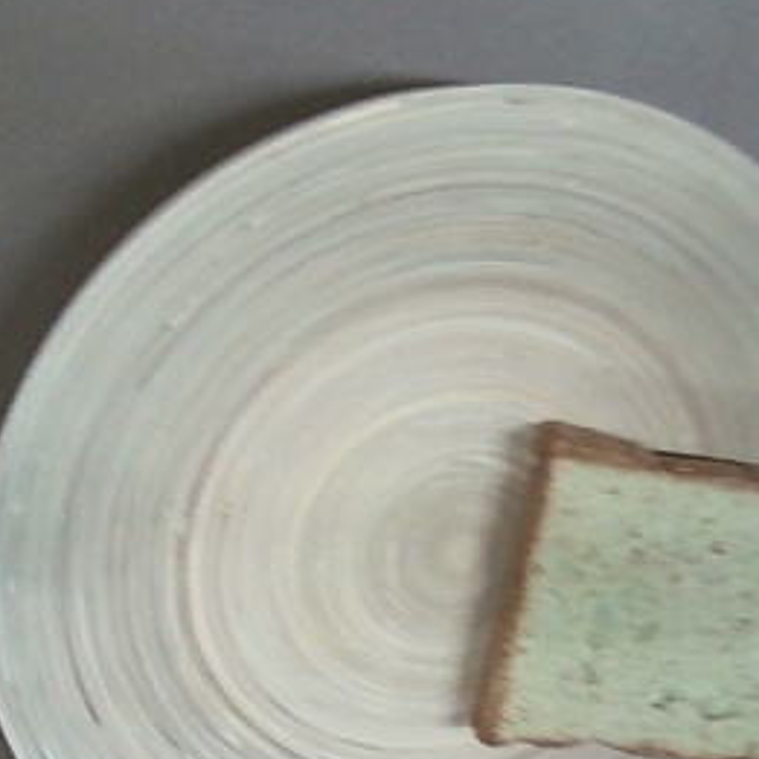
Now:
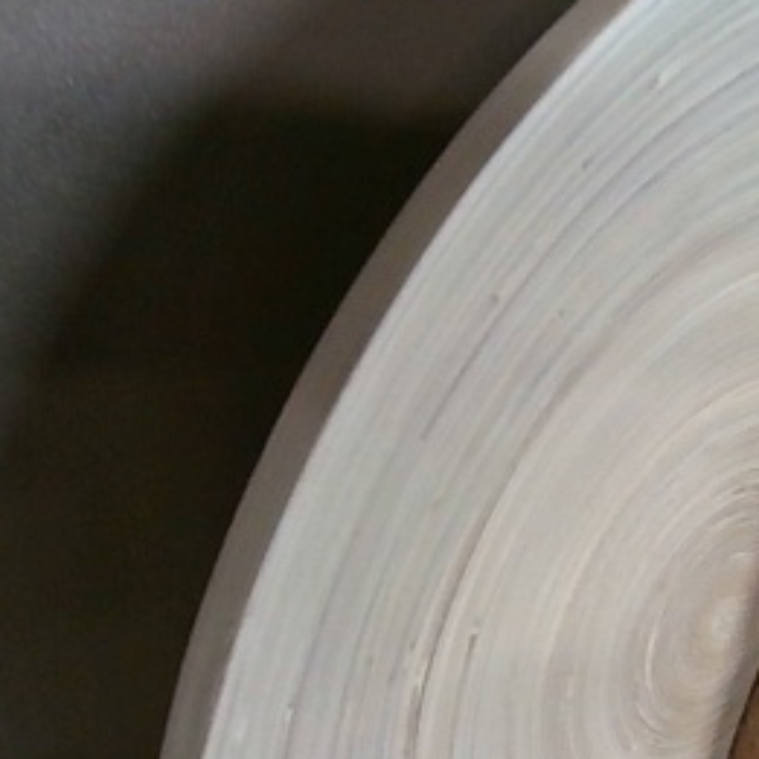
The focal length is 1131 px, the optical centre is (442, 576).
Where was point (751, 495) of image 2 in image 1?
[469, 468]
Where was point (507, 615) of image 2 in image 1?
[254, 506]
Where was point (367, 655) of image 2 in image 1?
[127, 500]
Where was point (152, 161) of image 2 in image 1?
[35, 252]
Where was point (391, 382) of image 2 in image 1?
[89, 358]
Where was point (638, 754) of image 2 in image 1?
[391, 628]
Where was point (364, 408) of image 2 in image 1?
[73, 368]
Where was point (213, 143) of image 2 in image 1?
[67, 244]
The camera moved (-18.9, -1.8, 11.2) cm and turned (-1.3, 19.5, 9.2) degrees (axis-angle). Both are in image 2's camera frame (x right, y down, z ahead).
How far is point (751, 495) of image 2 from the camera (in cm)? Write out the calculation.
Same point in image 1: (469, 468)
Lens distortion: small
With the camera's turn undone = (469, 468) rotated by (1.3, -19.5, -9.2) degrees = (51, 464)
Parallax in x = 51 - 751 = -700 px
Pixels from centre = 51 - 442 = -391 px
Depth = (focal length * move right - pixels from centre * move ahead) / parallax = (1131 * (-18.9) - (-391) * 11.2) / (-700) = (-21375.9 - (-4379.2)) / (-700) = -16996.7 / (-700) = 24.3 cm
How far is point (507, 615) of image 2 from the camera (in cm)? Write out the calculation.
Same point in image 1: (254, 506)
Lens distortion: small
With the camera's turn undone = (254, 506) rotated by (1.3, -19.5, -9.2) degrees = (-195, 538)
Parallax in x = -195 - 507 = -702 px
Pixels from centre = -195 - 442 = -637 px
Depth = (focal length * move right - pixels from centre * move ahead) / parallax = (1131 * (-18.9) - (-637) * 11.2) / (-702) = (-21375.9 - (-7134.4)) / (-702) = -14241.5 / (-702) = 20.3 cm
